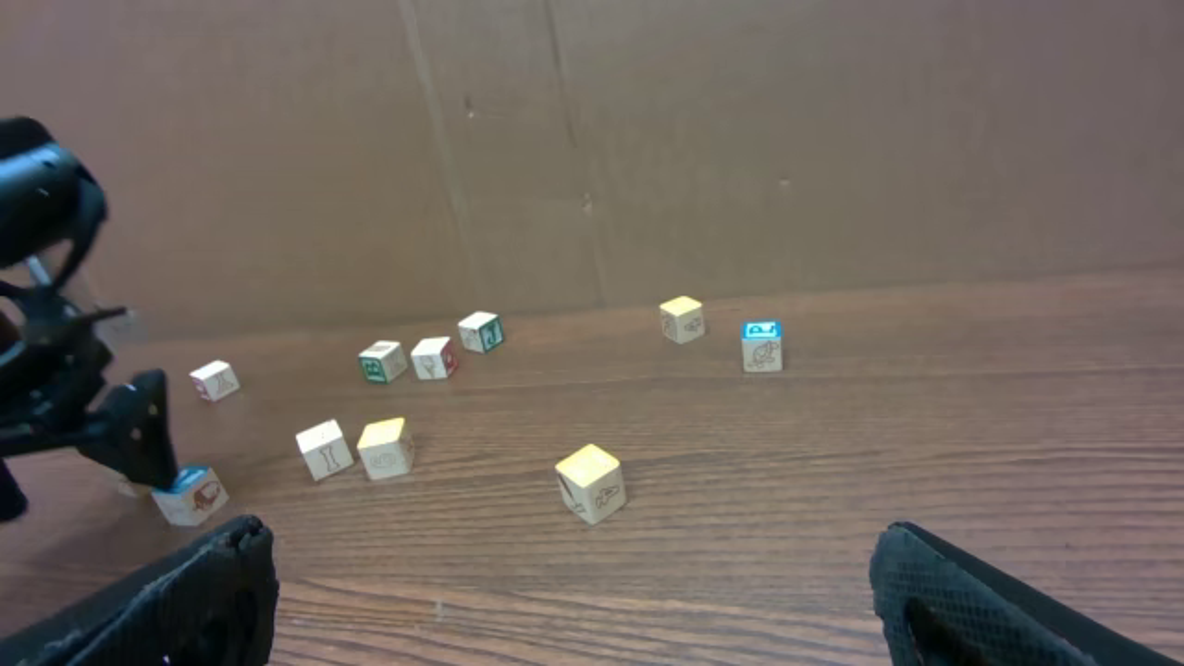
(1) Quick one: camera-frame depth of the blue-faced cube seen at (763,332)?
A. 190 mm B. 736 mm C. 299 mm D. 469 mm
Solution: D. 469 mm
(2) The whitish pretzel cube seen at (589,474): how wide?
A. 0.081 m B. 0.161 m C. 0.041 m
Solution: C. 0.041 m
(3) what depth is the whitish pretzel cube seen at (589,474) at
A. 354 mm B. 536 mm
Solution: A. 354 mm
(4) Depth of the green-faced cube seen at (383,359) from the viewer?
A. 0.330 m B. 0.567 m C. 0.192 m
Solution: B. 0.567 m
